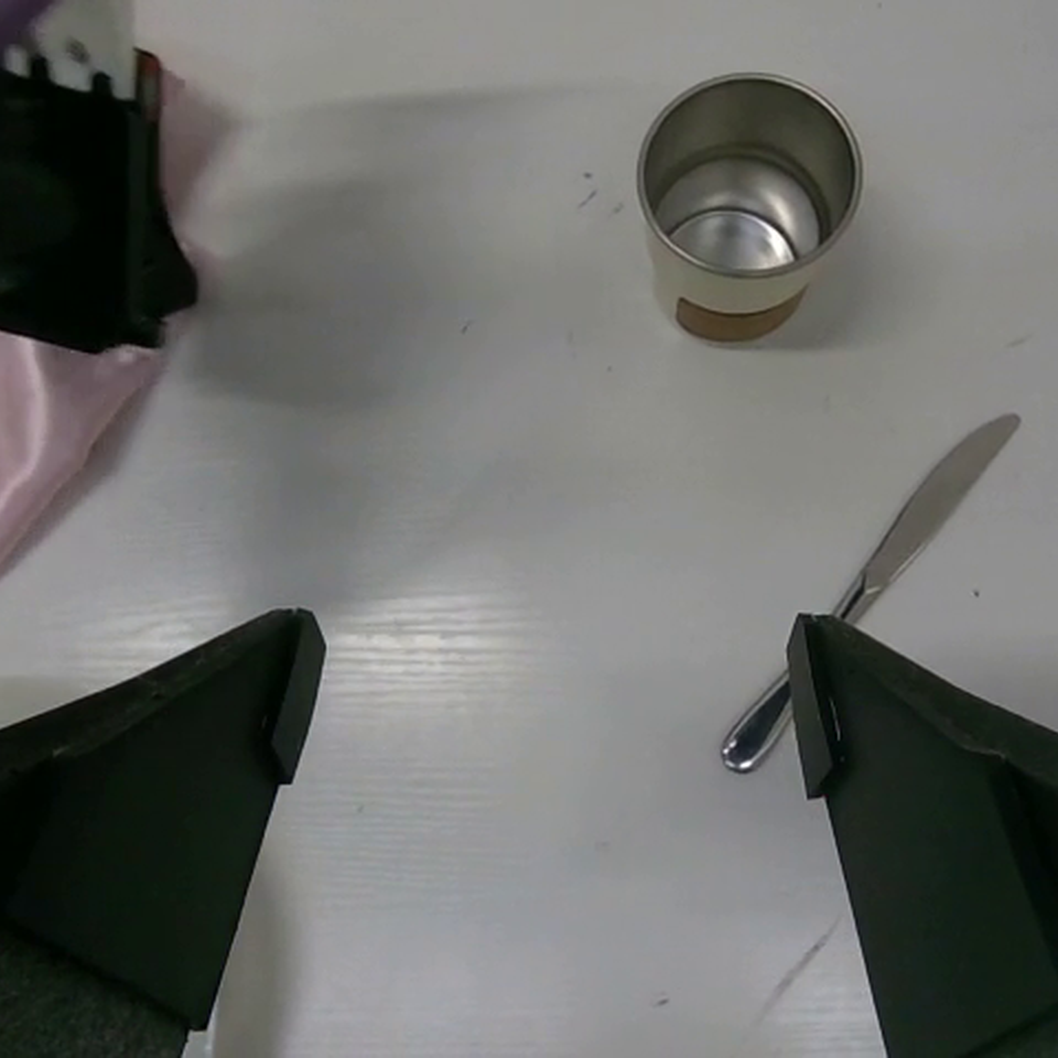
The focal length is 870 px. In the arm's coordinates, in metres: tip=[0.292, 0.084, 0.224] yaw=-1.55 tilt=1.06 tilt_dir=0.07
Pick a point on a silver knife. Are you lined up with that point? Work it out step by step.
Silver knife: pixel (957, 472)
Going straight down, the gripper lands at: (619, 663)
Gap right in the picture ≈ 0.142 m
Gap up in the picture ≈ 0.078 m
Picture right, in the arm's axes = (cos(yaw), sin(yaw)) = (cos(-1.55), sin(-1.55)) = (0.021, -1.000)
Picture up, in the arm's axes = (-sin(yaw), cos(yaw)) = (1.000, 0.021)
Move = gap right × picture right + gap up × picture up = 0.142 × (0.021, -1.000) + 0.078 × (1.000, 0.021) = (0.081, -0.140) m
New position = tip + move = (0.292, 0.084) + (0.081, -0.140) = (0.373, -0.056) m
Length of the move = √(0.081² + (-0.140)²) = 0.162 m
Lined up (within 0.02 m)? 0.162 ≥ 0.02, so no
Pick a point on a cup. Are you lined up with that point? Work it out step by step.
Cup: pixel (752, 164)
Going straight down, the gripper lands at: (619, 663)
Gap right in the picture ≈ 0.056 m
Gap up in the picture ≈ 0.192 m
Picture right, in the arm's axes = (cos(yaw), sin(yaw)) = (cos(-1.55), sin(-1.55)) = (0.021, -1.000)
Picture up, in the arm's axes = (-sin(yaw), cos(yaw)) = (1.000, 0.021)
Move = gap right × picture right + gap up × picture up = 0.056 × (0.021, -1.000) + 0.192 × (1.000, 0.021) = (0.193, -0.052) m
New position = tip + move = (0.292, 0.084) + (0.193, -0.052) = (0.485, 0.032) m
Length of the move = √(0.193² + (-0.052)²) = 0.200 m
Lined up (within 0.02 m)? 0.200 ≥ 0.02, so no
